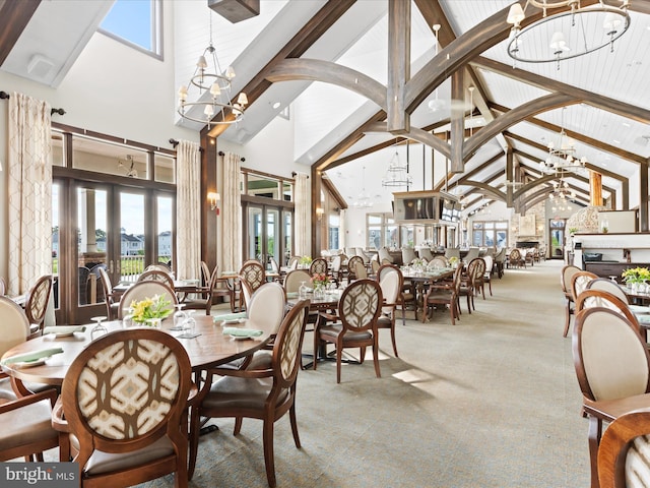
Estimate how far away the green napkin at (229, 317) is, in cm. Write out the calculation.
Endpoints: (213, 319), (245, 314)
Physical span ≈ 24.5 cm
Span in pixels = sqrt((245 - 213)^2 + (319 - 314)^2) = 32 px
Focal length ≈ 390 px
Depth = focal length * physical span / span in pixels = 390 * 24.5 / 32 = 298.6 cm
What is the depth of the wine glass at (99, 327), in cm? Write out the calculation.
Endpoints: (92, 317), (92, 340)
Physical span ≈ 14.6 cm
Span in pixels = 340 - 317 = 23 px
Depth = focal length * physical span / span in pixels = 390 * 14.6 / 23 = 247.6 cm
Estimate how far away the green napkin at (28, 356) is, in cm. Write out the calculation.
Endpoints: (1, 362), (63, 350)
Physical span ≈ 31.0 cm
Span in pixels = sqrt((63 - 1)^2 + (362 - 350)^2) = 63 px
Depth = focal length * physical span / span in pixels = 390 * 31.0 / 63 = 191.9 cm
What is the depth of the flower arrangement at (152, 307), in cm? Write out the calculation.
Endpoints: (130, 316), (173, 305)
Physical span ≈ 25.5 cm
Span in pixels = sqrt((173 - 130)^2 + (316 - 305)^2) = 44 px
Depth = focal length * physical span / span in pixels = 390 * 25.5 / 44 = 226.0 cm
